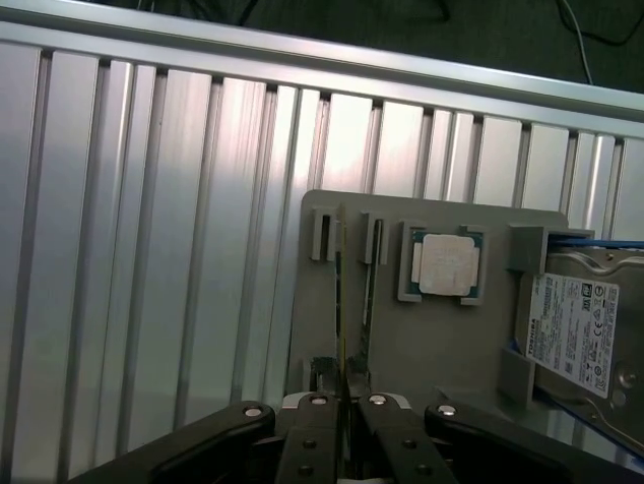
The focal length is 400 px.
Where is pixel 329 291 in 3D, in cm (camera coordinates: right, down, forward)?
(0.6, 3.6, 29.3)

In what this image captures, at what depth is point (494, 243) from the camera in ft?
0.995

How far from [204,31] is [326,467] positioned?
0.303 meters

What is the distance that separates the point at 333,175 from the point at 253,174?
6.0 centimetres

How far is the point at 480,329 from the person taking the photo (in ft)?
0.993

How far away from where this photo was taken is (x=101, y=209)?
0.290m

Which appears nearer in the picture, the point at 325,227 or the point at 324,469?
the point at 324,469

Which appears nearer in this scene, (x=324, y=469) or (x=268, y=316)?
(x=324, y=469)

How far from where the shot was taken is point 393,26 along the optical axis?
113.6 centimetres

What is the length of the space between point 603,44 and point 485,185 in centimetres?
127.6

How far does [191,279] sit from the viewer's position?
0.296 metres

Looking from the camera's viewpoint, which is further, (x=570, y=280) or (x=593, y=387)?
(x=570, y=280)

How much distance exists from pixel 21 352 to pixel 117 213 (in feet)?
0.401

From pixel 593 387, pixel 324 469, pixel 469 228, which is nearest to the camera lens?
pixel 324 469

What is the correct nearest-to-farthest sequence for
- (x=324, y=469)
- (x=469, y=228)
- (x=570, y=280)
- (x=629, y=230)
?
(x=324, y=469)
(x=570, y=280)
(x=469, y=228)
(x=629, y=230)

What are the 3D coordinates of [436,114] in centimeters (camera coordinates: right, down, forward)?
(8.8, -9.8, 30.8)

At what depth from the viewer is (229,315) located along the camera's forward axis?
298 millimetres

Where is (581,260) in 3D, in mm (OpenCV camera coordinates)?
(157, 11, 240)

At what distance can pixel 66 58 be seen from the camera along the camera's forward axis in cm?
28.6

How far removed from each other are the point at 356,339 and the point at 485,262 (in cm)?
11.0

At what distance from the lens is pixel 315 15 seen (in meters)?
1.120

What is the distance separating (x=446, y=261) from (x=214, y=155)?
0.186m

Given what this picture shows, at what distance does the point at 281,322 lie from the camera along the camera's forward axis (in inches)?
11.82
